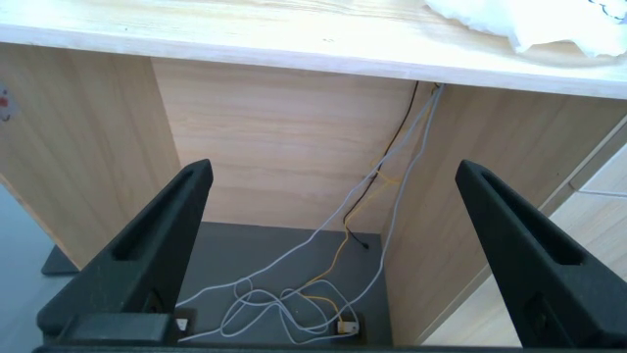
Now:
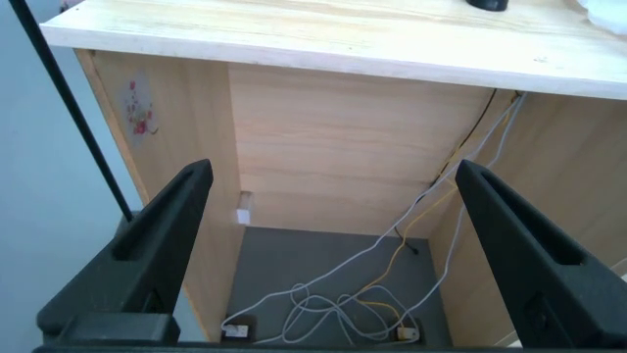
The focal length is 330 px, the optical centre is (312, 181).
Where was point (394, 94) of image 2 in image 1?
[318, 87]
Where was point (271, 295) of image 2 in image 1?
[214, 288]
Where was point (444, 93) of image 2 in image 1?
[368, 86]
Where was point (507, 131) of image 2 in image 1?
[433, 124]
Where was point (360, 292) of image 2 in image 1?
[304, 286]
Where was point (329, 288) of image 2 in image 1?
[270, 282]
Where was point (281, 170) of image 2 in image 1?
[222, 164]
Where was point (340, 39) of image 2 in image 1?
[107, 20]
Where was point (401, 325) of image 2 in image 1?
[339, 318]
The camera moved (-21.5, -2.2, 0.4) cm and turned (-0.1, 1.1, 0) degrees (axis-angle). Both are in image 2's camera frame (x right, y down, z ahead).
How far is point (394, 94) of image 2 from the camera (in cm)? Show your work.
Match in image 1: (318, 87)
Lens distortion: small
Without the rotation = (318, 87) rotated by (0.1, -1.1, 0) degrees = (312, 86)
Parallax in x = 312 − 394 = -82 px
Pixels from centre = 312 − 312 = 0 px
Depth = (focal length × move right − pixels from centre × move ahead) / parallax = (330 × (-21.5) − 0 × 0.4) / (-82) = (-7095 − 0) / (-82) = -7095 / (-82) = 86.5 cm
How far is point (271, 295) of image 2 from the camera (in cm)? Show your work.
Match in image 1: (214, 288)
Lens distortion: small
Without the rotation = (214, 288) rotated by (0.1, -1.1, 0) degrees = (207, 288)
Parallax in x = 207 − 271 = -64 px
Pixels from centre = 207 − 312 = -105 px
Depth = (focal length × move right − pixels from centre × move ahead) / parallax = (330 × (-21.5) − (-105) × 0.4) / (-64) = (-7095 − (-42)) / (-64) = -7053 / (-64) = 110.2 cm
